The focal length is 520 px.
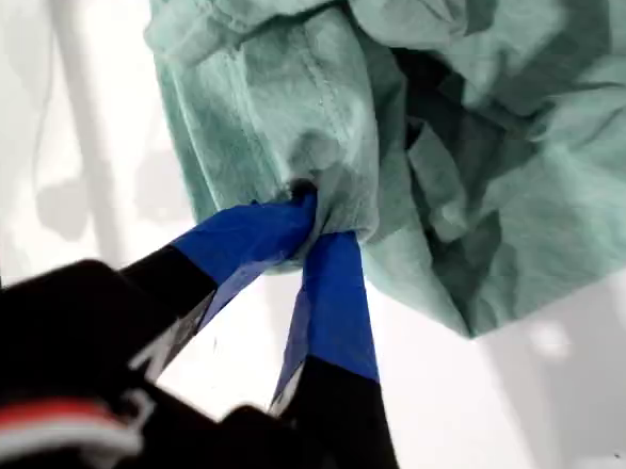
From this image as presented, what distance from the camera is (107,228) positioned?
1.245 ft

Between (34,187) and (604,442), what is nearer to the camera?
(604,442)

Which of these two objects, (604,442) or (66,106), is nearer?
(604,442)

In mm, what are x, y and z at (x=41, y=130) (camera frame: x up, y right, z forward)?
(78, -205, 399)

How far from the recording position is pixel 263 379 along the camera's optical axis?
318 millimetres

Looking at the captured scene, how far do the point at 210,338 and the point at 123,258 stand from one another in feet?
0.312

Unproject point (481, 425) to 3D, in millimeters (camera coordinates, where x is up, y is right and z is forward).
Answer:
(-81, 71, 222)

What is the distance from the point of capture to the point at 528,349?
0.205 m

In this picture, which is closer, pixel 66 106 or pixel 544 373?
pixel 544 373

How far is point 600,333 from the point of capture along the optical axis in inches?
7.43

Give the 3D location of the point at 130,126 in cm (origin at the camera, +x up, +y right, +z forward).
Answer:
(7.0, -11.7, 34.0)

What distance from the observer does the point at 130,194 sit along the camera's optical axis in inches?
14.02

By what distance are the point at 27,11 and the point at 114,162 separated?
12.5 cm

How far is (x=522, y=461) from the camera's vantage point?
0.213 metres

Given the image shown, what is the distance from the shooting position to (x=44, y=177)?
1.348 ft

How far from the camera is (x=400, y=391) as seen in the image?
24.5cm

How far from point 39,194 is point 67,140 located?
6.6 cm

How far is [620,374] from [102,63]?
12.78 inches

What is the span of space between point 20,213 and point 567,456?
0.432 meters

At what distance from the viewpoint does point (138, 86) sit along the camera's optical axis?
32.1 cm

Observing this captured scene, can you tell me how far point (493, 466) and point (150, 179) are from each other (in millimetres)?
256
